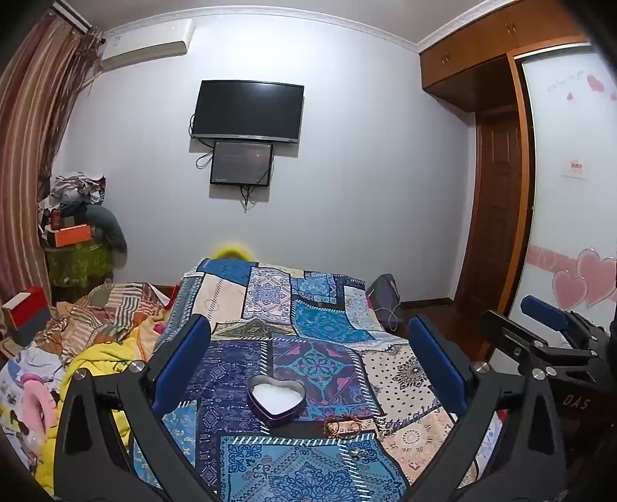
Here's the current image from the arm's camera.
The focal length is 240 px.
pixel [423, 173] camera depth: 1.80 metres
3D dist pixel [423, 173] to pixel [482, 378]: 2.09 metres
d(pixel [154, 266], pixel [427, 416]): 1.85 metres
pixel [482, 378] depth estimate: 0.06 metres
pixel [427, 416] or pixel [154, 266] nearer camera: Pixel [427, 416]
